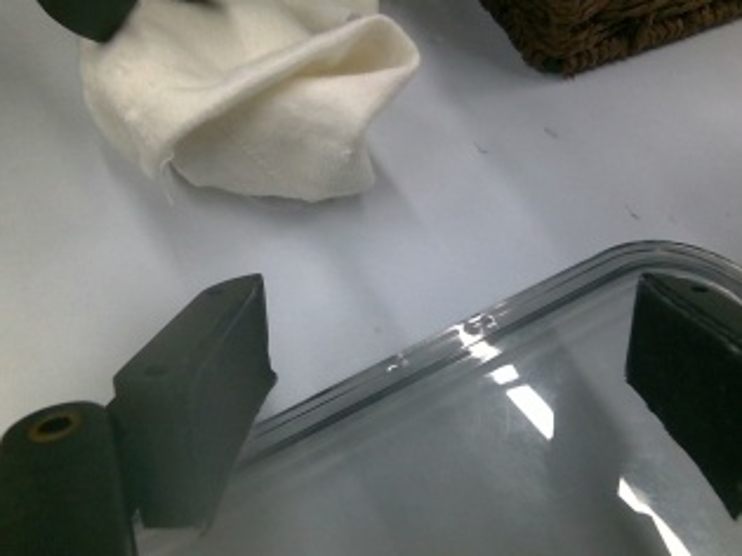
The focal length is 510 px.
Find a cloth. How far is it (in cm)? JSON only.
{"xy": [241, 78], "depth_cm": 10.9}
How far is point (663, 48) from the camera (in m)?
0.171
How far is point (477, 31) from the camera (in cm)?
17.8
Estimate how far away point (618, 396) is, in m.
0.118
